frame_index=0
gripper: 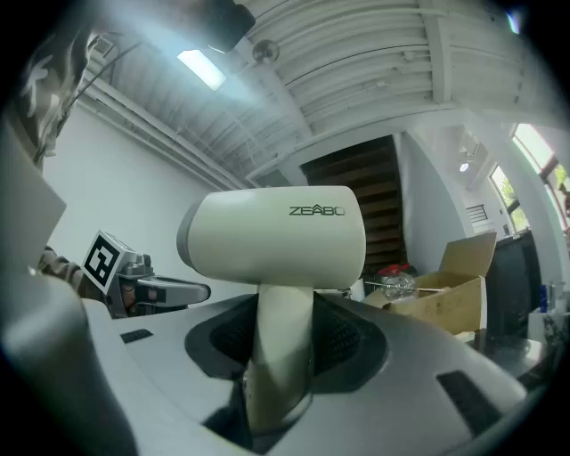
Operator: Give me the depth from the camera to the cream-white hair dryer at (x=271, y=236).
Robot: 0.07 meters.
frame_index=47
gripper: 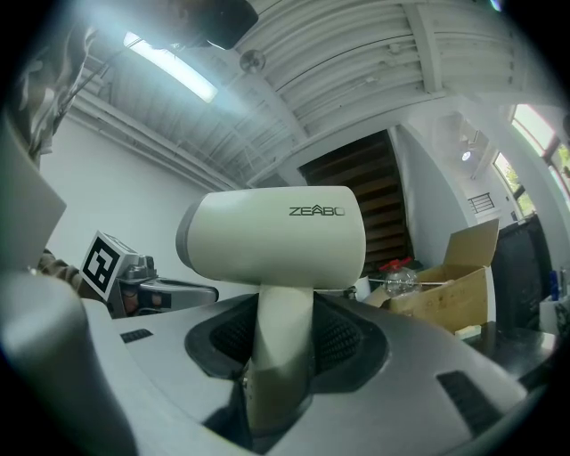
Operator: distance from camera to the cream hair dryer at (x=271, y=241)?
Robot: 0.08 meters.
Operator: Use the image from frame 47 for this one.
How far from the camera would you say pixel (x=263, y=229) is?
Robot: 0.08 meters.
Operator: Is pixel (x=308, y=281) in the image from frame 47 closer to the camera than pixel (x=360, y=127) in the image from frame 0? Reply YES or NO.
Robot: YES.
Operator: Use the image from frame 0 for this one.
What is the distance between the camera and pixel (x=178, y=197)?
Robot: 1.64 meters.
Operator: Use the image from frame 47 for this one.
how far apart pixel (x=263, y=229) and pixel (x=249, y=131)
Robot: 1.94 meters.
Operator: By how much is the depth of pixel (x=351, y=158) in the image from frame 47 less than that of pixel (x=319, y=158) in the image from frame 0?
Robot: 0.24 meters.
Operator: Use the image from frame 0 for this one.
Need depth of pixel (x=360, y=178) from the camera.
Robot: 1.68 meters.
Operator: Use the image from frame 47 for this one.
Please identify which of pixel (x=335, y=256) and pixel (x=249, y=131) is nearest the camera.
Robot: Pixel (x=335, y=256).
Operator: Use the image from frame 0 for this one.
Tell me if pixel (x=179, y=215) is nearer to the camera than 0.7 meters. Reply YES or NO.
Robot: NO.
